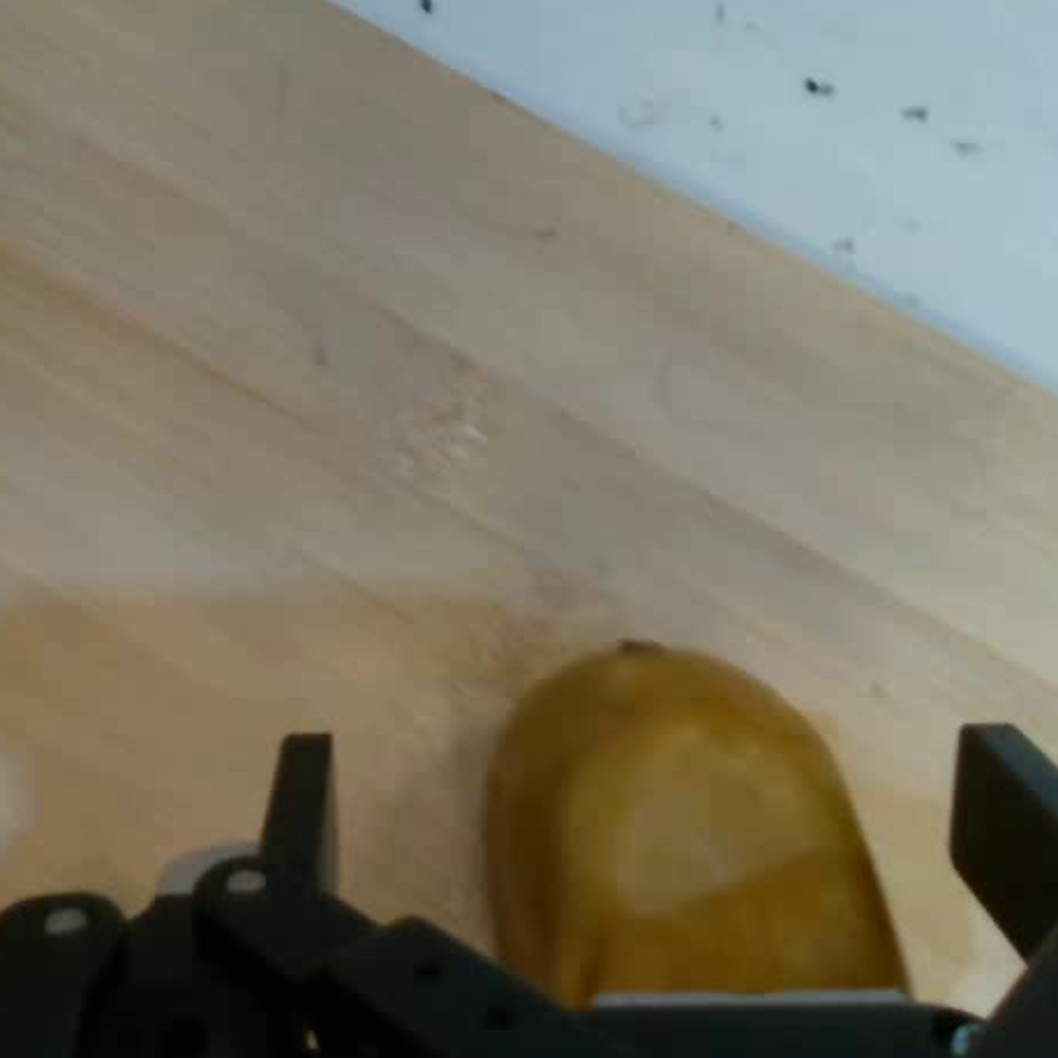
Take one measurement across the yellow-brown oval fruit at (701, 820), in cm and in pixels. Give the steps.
True size ≈ 5.3 cm
Endpoints: (484, 831), (855, 813)
Size in pixels = √((855 − 484)² + (831 − 813)²) = 371 px
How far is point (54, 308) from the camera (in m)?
0.250
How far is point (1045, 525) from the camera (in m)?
0.240
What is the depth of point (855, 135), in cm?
25.6
